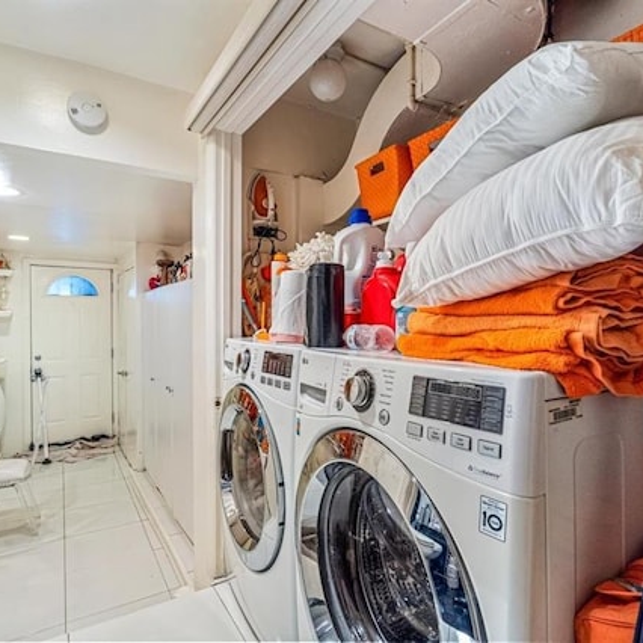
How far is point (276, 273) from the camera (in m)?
1.56
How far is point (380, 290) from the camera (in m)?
1.22
